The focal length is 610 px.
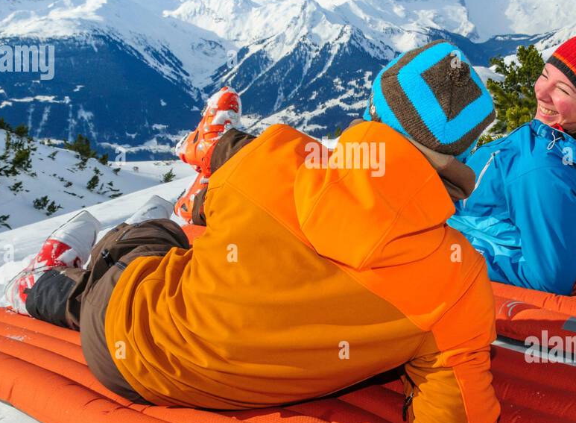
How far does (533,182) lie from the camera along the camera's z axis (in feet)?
12.4

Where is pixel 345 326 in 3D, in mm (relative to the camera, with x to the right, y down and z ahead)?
(217, 430, 2283)

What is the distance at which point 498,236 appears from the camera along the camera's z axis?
437 centimetres

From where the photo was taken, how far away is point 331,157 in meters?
2.19

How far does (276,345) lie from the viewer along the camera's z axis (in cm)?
237

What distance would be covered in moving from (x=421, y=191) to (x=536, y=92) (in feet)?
8.70

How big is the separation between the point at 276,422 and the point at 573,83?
2.91m

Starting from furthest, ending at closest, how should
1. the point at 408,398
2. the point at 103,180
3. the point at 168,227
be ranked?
1. the point at 103,180
2. the point at 168,227
3. the point at 408,398

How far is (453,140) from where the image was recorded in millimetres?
2114

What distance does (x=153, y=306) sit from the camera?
272 cm

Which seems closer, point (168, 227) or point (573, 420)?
point (573, 420)

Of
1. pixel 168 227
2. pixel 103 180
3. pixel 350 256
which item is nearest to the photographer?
pixel 350 256

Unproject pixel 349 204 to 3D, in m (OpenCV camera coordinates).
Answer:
(0.21, -0.02, 2.02)

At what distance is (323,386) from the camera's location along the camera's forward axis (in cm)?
260

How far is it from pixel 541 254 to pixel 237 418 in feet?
7.79

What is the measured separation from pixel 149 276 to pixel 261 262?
0.82 metres

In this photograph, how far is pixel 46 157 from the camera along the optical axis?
22.6 metres

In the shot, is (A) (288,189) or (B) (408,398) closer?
(A) (288,189)

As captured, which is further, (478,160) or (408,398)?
(478,160)

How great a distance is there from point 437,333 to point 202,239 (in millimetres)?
997

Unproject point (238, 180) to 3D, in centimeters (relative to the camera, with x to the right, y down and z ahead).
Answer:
(-18, -11, 224)

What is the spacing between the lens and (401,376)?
9.97ft

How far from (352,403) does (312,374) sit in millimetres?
702
